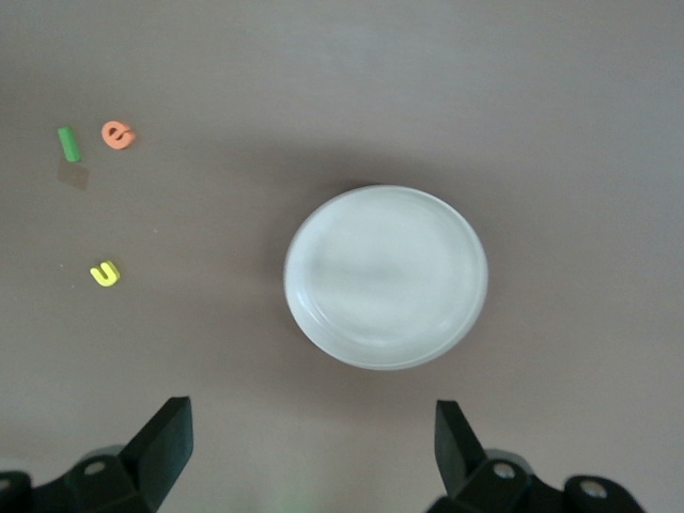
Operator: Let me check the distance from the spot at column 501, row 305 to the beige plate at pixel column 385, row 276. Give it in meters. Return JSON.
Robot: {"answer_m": 0.13}
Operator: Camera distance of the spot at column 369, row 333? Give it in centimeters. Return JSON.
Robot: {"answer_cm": 45}
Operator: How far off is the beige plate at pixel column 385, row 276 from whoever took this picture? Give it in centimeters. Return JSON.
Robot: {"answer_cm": 43}
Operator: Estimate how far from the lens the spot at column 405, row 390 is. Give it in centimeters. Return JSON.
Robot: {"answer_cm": 48}
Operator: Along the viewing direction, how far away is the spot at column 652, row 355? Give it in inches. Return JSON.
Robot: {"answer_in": 18}
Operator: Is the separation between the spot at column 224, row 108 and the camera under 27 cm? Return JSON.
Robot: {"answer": false}
